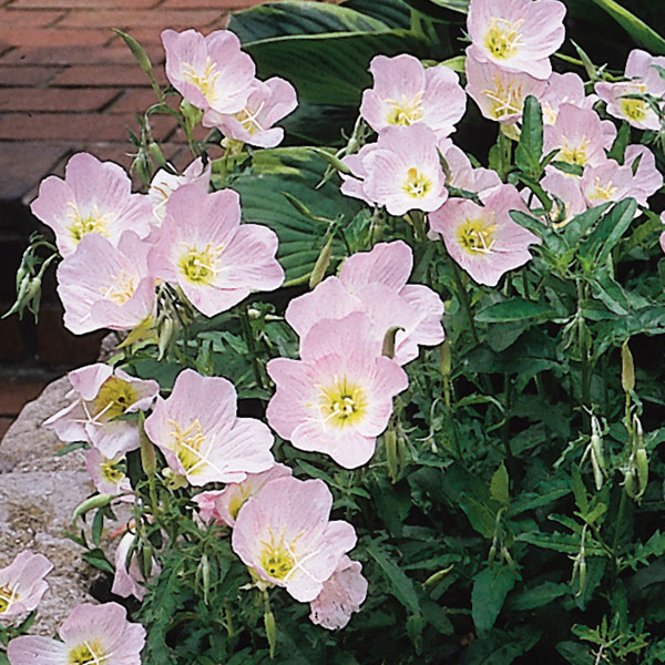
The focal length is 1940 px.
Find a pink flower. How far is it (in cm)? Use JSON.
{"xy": [376, 299], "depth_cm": 70.8}
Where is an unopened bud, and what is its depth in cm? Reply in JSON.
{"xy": [321, 264], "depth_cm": 73.8}
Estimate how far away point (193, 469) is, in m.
0.71
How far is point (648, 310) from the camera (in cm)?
76.9
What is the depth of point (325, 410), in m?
0.71
